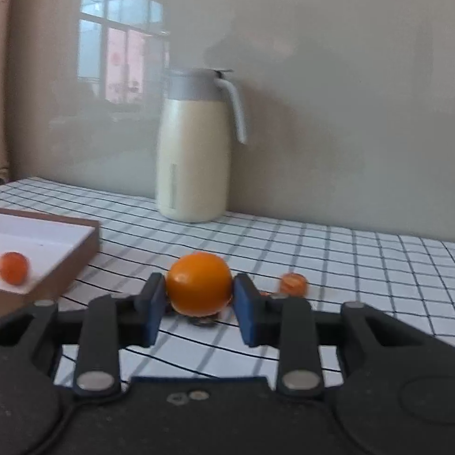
How wide should I open the fingers to get around the cream thermos jug? In centimetres, please. Answer in JSON.
Answer:
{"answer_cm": 12.8}
The round orange at (11, 263) or the cream thermos jug: which one is farther away from the camera? Answer in JSON.
Answer:
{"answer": "cream thermos jug"}
The round orange at (11, 263) is how far from the cream thermos jug at (193, 153)? In centimetres, please. Answer in JSON.
Answer:
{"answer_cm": 34.5}
Longest visible extent of the cream thermos jug? In centimetres, please. Answer in JSON.
Answer:
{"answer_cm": 26.7}
